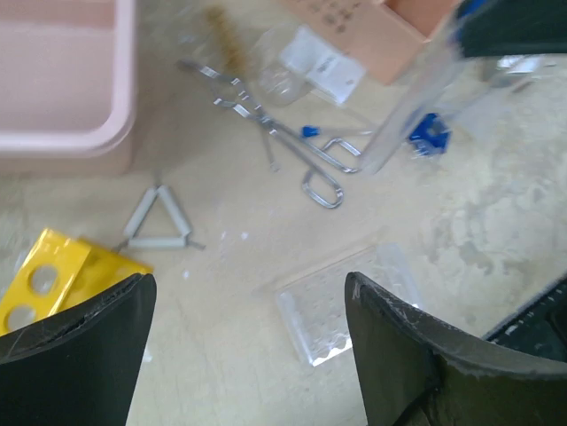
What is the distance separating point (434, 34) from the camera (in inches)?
16.42

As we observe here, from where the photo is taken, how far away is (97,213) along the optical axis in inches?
14.64

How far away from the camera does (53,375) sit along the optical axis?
0.245ft

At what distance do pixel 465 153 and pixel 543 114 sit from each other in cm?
13.6

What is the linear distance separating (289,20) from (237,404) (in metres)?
0.431

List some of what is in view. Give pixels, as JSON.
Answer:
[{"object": "wire triangle", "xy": [157, 223]}]

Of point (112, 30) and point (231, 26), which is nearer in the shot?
point (112, 30)

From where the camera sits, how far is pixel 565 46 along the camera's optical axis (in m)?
0.128

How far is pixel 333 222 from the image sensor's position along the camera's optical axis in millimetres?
422

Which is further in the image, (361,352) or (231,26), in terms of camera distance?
(231,26)

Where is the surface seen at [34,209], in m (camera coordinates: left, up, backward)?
(0.243, 0.004, -0.360)

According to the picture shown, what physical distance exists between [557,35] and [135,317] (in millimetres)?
166

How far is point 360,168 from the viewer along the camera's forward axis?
0.439m

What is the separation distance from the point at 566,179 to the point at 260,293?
420 mm

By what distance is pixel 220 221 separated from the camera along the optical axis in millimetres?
396

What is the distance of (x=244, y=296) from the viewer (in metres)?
0.387

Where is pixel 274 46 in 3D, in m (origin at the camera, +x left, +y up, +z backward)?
(0.011, 0.195, -0.449)
